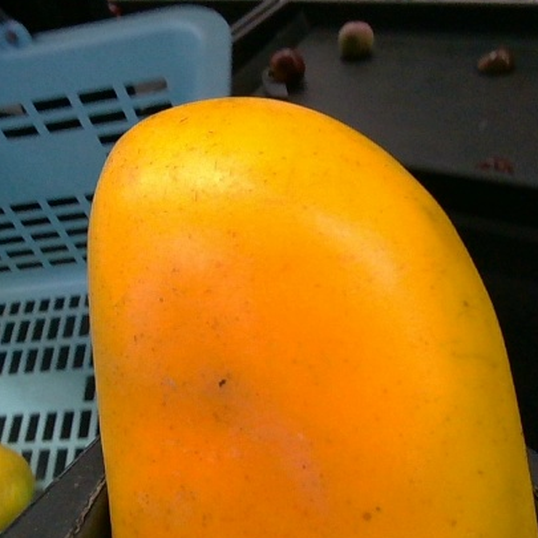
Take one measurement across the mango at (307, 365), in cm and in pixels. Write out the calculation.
Actual size ≈ 5.5 cm
Edges: (97, 385), (503, 347)
Size in the image = √((503 - 97)² + (385 - 347)²) = 408 px
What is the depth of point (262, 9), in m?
1.348
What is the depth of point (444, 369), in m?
0.063
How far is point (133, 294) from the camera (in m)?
0.068
